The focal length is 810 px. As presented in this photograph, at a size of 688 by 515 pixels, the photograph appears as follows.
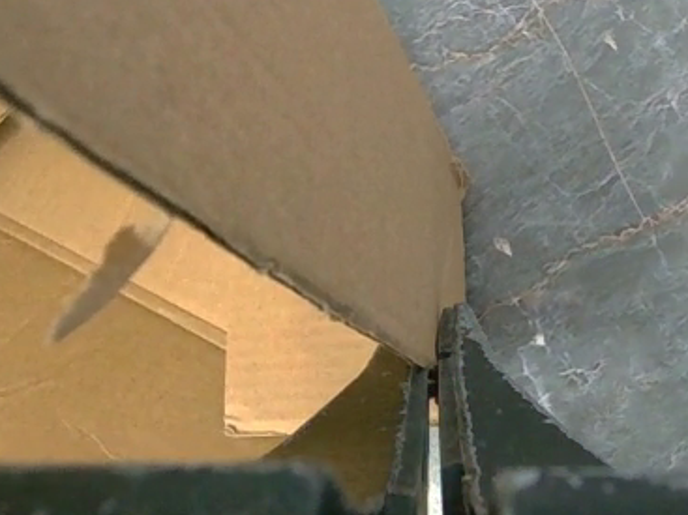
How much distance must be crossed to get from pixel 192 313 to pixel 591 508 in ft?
0.646

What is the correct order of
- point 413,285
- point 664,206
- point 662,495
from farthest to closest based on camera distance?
point 664,206 → point 413,285 → point 662,495

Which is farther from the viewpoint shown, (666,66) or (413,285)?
(666,66)

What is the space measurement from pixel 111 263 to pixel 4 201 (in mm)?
41

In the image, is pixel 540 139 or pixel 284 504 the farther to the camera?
pixel 540 139

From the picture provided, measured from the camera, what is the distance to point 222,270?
0.221 metres

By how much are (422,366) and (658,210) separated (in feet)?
0.317

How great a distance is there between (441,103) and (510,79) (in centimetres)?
1.9

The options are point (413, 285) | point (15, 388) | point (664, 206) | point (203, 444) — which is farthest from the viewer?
point (15, 388)

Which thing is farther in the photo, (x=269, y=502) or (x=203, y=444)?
(x=203, y=444)

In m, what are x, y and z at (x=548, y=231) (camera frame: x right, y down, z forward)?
(0.049, -0.006, 0.190)

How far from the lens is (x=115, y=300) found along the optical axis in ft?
0.756

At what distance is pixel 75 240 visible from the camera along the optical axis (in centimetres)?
23.9

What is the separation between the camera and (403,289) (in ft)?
0.392

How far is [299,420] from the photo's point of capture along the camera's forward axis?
19.0cm

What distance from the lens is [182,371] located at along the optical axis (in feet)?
0.719

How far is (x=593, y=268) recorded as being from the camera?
0.604 feet

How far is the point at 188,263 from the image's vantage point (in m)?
0.225

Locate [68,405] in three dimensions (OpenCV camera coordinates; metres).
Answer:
(-0.071, 0.039, 0.224)

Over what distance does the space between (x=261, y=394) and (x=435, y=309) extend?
7.3 cm

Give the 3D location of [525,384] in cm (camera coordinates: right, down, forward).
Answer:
(4.2, 3.0, 18.6)

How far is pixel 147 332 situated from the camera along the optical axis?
0.738 feet
